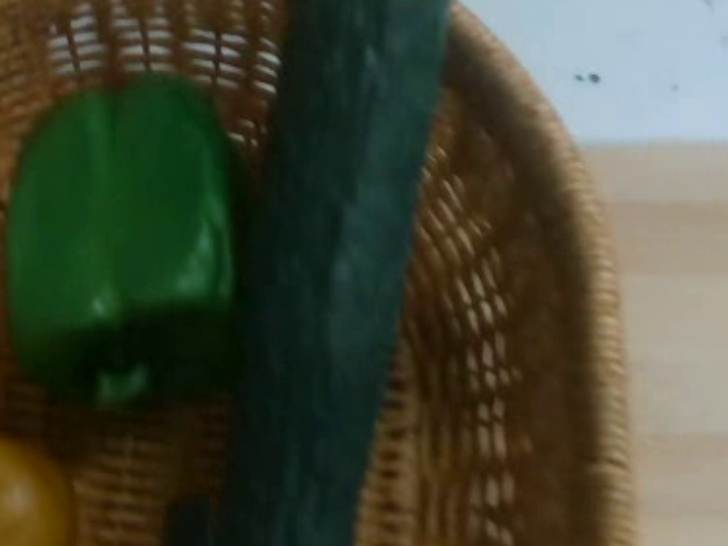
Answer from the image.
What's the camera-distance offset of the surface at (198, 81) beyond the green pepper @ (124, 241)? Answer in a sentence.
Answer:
The surface at (198, 81) is farther by 6.7 centimetres.
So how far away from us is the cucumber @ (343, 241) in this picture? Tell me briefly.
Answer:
About 26.1 centimetres from the camera.
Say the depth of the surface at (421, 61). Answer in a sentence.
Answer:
The camera is 26.8 centimetres from the surface at (421, 61).
